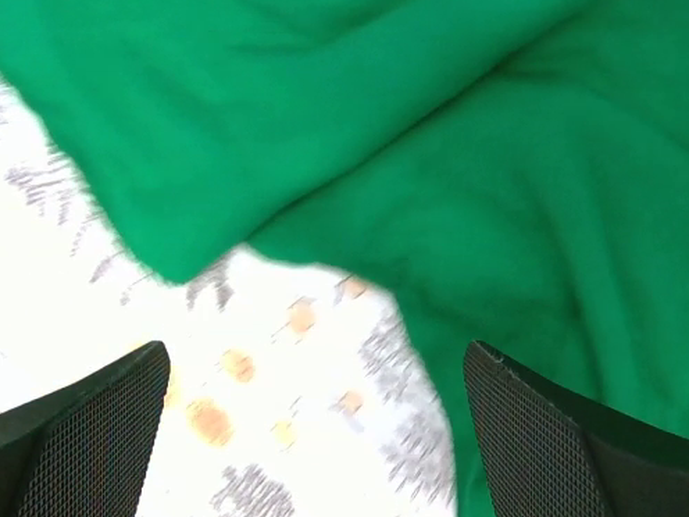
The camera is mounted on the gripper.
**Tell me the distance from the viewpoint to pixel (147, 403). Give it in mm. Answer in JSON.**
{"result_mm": 128}

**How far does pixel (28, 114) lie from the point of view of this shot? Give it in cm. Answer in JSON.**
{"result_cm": 27.4}

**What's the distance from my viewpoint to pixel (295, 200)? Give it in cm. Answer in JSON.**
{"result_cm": 20.3}

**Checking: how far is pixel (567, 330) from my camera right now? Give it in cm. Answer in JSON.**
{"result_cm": 18.0}

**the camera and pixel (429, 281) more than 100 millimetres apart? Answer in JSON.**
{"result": true}

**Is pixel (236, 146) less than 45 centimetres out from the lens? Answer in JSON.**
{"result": true}

